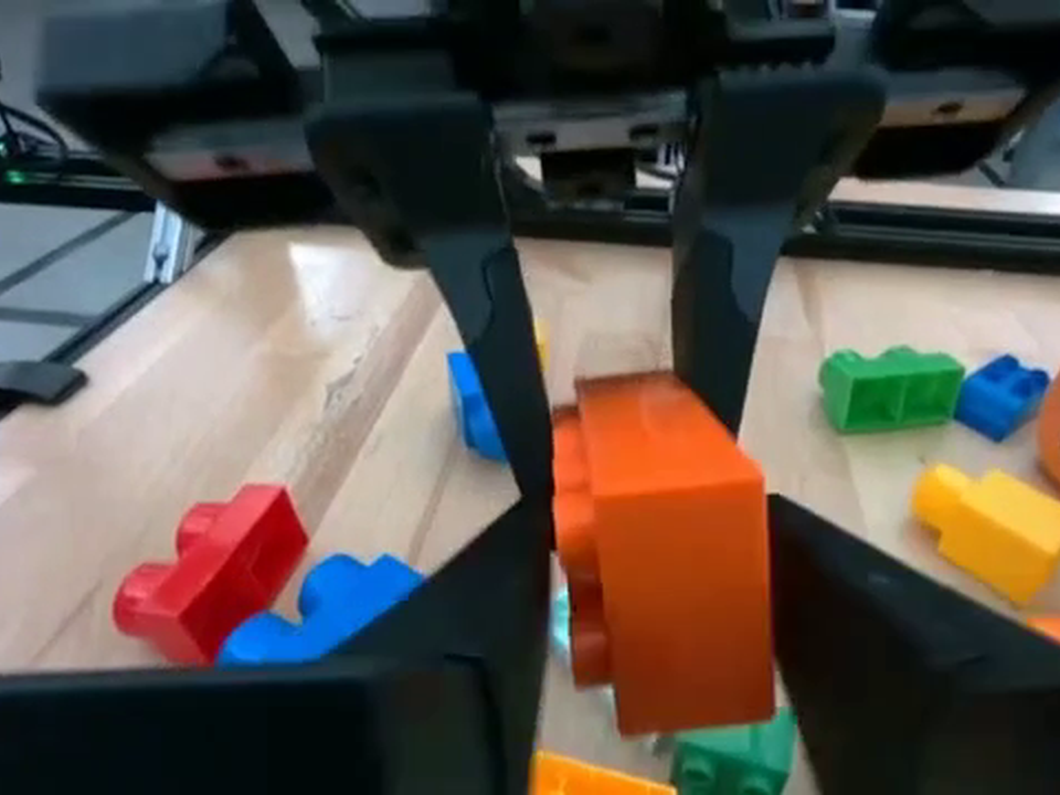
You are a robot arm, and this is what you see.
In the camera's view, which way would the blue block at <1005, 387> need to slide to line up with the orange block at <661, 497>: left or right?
Left
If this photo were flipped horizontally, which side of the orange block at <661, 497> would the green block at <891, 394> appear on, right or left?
Left
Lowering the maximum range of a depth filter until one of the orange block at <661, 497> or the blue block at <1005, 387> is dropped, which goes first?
The blue block
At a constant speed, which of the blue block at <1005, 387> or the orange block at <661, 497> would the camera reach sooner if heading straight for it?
The orange block
